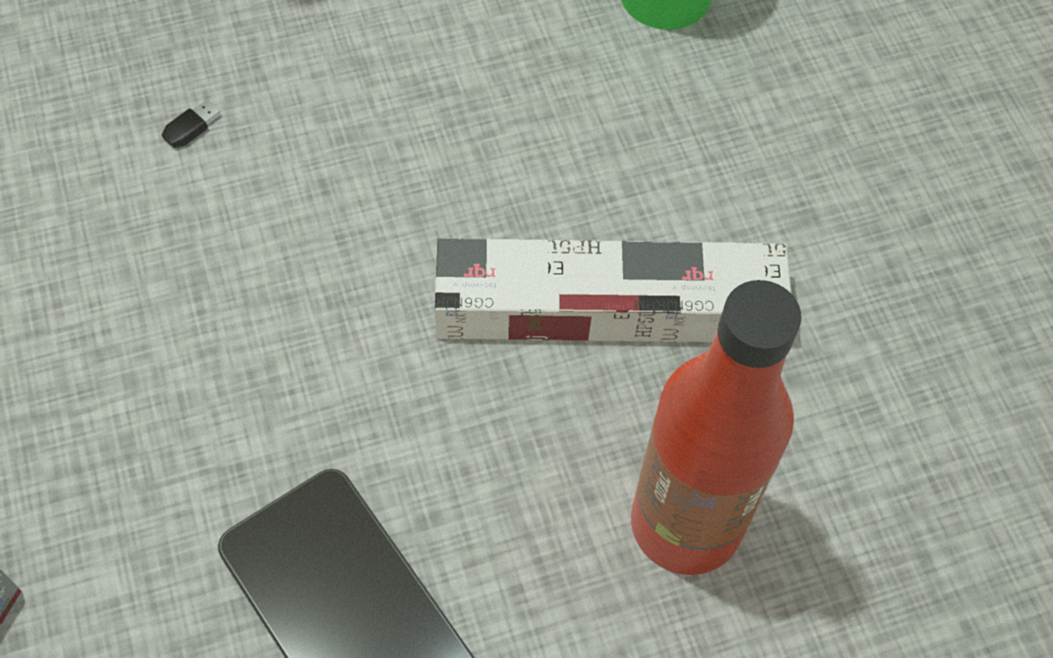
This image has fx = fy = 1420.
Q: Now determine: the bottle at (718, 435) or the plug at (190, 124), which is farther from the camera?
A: plug
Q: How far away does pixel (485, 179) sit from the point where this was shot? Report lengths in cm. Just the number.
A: 84.8
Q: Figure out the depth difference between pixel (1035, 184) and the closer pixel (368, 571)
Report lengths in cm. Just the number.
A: 13.0
